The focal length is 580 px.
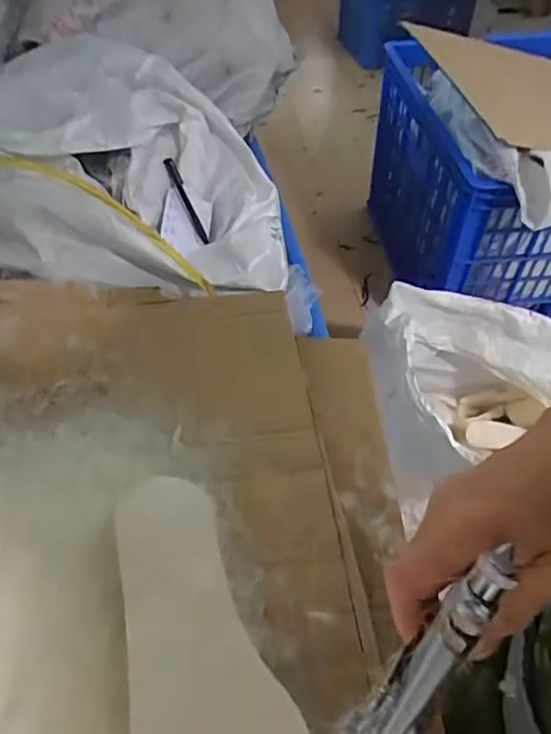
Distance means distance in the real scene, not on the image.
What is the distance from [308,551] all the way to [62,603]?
0.17 m

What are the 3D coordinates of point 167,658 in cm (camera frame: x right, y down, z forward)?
(-6.8, 18.2, 36.2)

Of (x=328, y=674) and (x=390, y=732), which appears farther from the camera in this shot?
(x=328, y=674)

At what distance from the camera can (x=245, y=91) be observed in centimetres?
118.1

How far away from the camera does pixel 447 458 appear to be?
0.96m

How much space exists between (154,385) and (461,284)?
1031mm

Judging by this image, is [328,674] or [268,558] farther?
[268,558]

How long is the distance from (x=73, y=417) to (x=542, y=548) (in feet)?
1.24

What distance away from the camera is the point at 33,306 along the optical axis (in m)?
0.56

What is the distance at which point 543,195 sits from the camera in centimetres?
110.7

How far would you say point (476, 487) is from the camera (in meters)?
0.26

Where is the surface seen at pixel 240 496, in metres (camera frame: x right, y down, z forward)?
(-0.027, 0.101, 0.450)

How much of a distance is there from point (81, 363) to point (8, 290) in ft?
0.36

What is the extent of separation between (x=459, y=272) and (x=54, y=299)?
102.4cm

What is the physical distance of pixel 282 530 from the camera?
0.43 meters

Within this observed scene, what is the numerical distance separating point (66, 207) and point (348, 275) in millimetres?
1154

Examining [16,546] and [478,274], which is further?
[478,274]

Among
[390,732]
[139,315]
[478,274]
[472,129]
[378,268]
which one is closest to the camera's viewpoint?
[390,732]

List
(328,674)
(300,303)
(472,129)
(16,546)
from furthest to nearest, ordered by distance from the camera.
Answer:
1. (472,129)
2. (300,303)
3. (16,546)
4. (328,674)

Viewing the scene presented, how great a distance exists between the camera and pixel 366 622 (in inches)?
15.83

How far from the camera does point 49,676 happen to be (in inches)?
14.23

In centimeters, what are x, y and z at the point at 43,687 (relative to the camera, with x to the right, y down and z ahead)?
(-14.3, 19.7, 35.8)

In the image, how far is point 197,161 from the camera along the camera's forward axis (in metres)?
0.82
